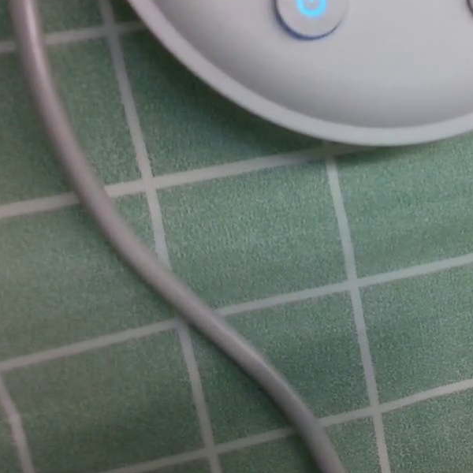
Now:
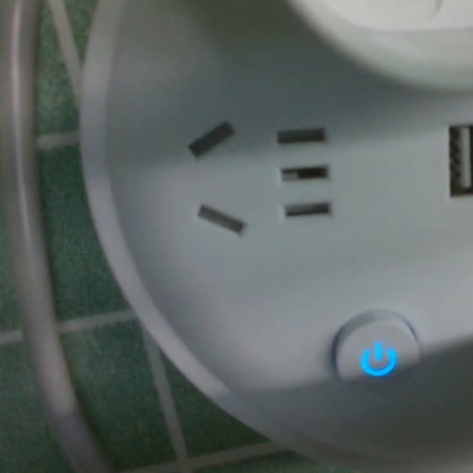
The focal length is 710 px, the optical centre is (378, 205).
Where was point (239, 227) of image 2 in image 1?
out of view
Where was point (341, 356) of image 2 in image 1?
out of view
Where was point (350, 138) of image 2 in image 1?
out of view
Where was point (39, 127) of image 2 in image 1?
out of view
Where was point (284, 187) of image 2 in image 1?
out of view
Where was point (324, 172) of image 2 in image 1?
out of view
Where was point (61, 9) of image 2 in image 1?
out of view
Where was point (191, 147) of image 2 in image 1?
out of view
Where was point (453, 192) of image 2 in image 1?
out of view
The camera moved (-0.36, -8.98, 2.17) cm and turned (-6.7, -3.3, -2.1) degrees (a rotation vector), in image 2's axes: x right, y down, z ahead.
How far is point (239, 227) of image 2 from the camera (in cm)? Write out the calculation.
Same point in image 1: out of view, so can't triangulate
Estimated depth ≈ 11.9 cm
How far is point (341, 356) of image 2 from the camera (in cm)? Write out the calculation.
Same point in image 1: out of view, so can't triangulate
Estimated depth ≈ 12.5 cm
